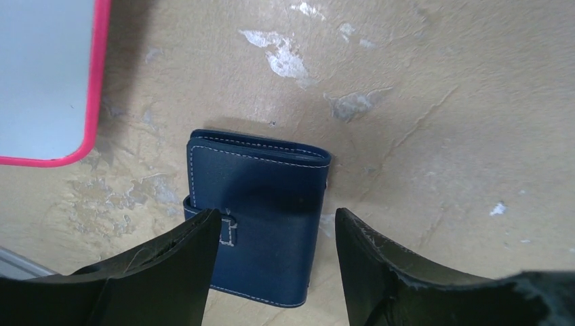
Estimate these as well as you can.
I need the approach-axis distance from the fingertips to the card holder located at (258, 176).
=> 1.2cm
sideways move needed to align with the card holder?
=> 0.9cm left
